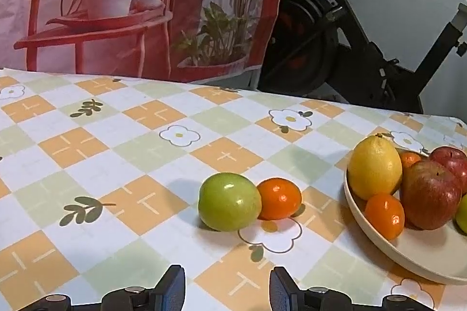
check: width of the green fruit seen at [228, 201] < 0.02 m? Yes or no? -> no
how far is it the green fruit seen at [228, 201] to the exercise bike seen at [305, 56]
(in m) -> 1.236
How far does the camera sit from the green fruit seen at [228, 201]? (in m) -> 0.259
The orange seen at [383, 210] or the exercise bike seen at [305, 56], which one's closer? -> orange
